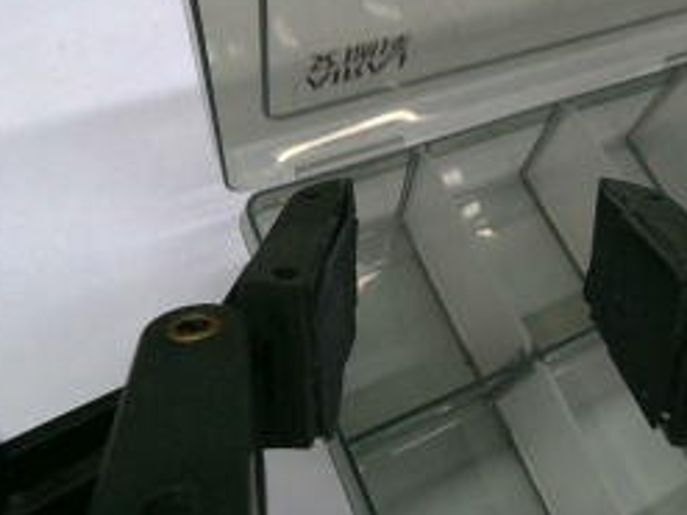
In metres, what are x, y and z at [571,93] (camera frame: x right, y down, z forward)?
(0.069, -0.050, 0.172)

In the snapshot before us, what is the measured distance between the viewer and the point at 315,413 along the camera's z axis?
8.5 centimetres

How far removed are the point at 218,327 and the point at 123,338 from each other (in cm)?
11.5

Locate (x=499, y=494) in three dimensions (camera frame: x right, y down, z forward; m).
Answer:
(0.043, 0.065, 0.164)

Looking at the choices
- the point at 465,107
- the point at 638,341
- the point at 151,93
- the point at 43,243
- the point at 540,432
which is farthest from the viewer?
the point at 151,93

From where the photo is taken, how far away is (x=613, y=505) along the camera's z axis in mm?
125

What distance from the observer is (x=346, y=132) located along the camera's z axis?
163 millimetres

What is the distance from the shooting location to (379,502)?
0.535ft

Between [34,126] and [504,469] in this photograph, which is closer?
[504,469]

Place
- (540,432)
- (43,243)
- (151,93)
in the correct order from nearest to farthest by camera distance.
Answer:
(540,432) → (43,243) → (151,93)

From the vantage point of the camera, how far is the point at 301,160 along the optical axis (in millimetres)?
162

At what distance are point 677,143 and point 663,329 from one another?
5.63 inches

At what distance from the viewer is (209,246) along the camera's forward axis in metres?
0.194

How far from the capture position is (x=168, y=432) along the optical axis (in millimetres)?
62

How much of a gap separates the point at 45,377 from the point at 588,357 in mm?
155

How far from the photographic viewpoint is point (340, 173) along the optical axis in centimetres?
16.3

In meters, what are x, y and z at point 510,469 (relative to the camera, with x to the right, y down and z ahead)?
(0.047, 0.059, 0.167)

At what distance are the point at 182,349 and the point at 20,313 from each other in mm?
131

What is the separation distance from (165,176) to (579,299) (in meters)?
0.140

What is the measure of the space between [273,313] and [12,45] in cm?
19.5

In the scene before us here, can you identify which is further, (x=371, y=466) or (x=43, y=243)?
(x=43, y=243)

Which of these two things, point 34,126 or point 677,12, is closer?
point 677,12

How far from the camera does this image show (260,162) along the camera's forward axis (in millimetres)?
160
